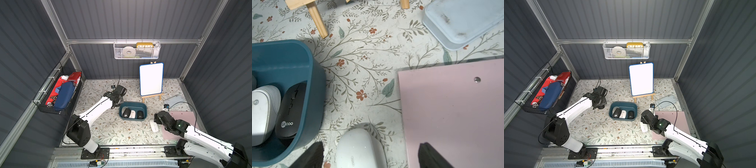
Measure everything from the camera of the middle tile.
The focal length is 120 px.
Q: Exercise: find the lateral displacement from the fingertips to the white mouse at (361, 161).
A: Compared with the fingertips, the white mouse at (361, 161) sits off to the side by 0.6 inches to the left.
Q: Is the white mouse at (361, 161) beyond where the jaws end up after a 3 inches advance along their pointing direction? Yes or no?
A: no
Q: Using the camera on the wrist, should the hand be nudged up or down to point right at the white mouse at (361, 161)?
A: To face the white mouse at (361, 161) head-on, the arm should shift in its camera frame down.
